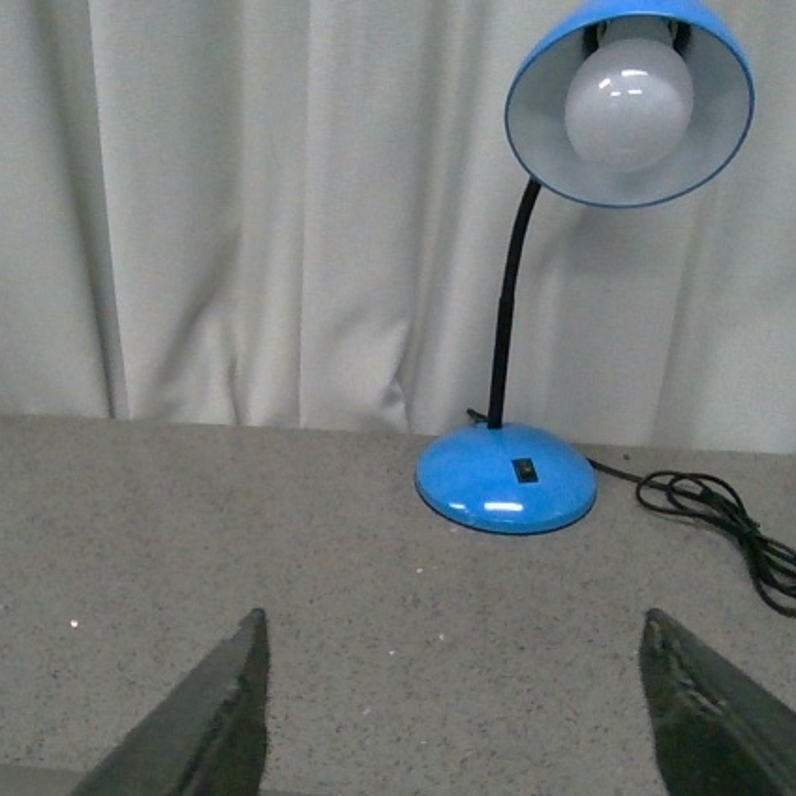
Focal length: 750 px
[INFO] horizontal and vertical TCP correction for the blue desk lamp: Right 4.3 in / up 1.6 in.
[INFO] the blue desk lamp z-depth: 13.7 in.
